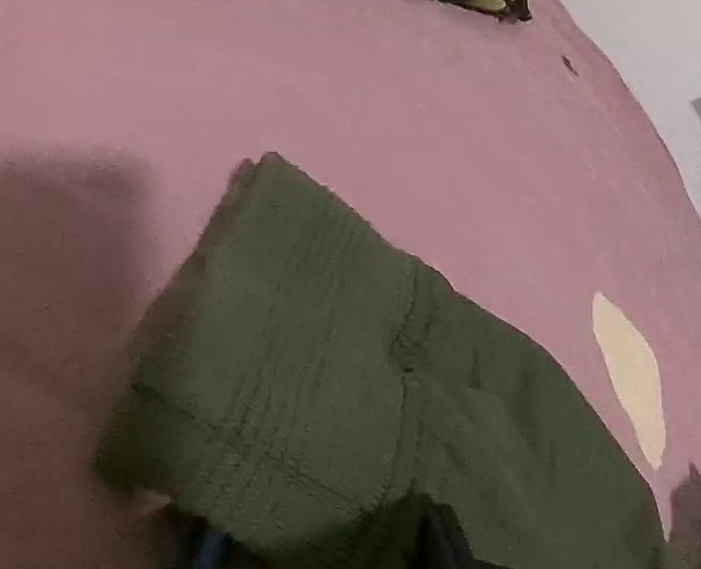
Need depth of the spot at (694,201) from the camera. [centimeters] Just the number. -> 78.7
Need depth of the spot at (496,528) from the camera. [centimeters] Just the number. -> 14.6
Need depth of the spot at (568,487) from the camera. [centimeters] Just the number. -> 17.6
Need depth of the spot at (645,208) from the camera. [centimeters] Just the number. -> 47.8
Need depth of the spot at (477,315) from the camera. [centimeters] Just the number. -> 18.0
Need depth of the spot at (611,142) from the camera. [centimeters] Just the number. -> 49.4
